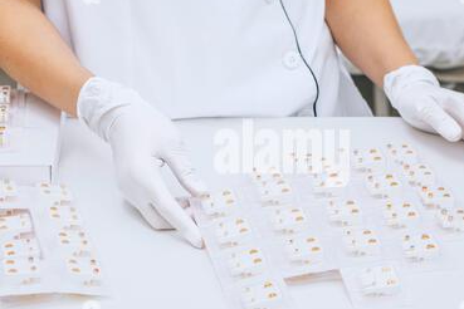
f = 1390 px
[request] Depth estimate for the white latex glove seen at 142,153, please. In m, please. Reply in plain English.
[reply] From the viewpoint of this photo, the white latex glove seen at 142,153 is 1.41 m away.
